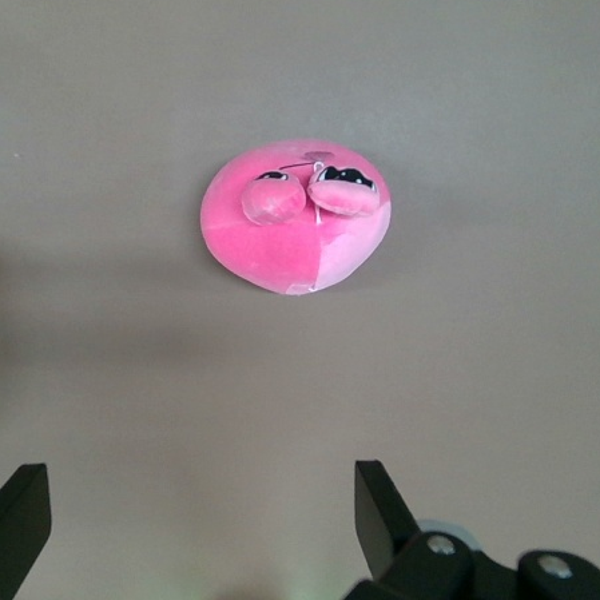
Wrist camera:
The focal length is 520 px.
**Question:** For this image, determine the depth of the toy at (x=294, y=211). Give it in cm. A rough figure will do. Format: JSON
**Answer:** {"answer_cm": 42}

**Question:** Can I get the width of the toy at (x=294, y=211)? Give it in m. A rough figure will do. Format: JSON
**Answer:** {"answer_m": 0.18}

